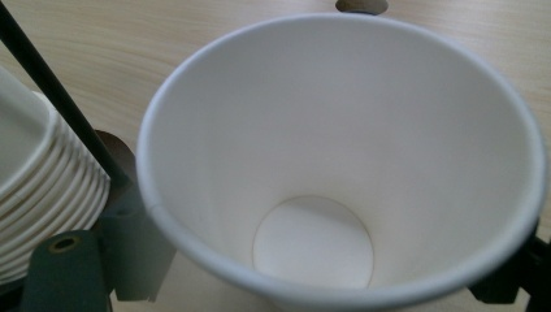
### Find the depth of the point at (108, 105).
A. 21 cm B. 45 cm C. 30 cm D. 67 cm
A

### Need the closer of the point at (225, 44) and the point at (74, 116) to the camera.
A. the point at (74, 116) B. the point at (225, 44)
B

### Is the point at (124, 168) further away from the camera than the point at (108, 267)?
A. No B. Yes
B

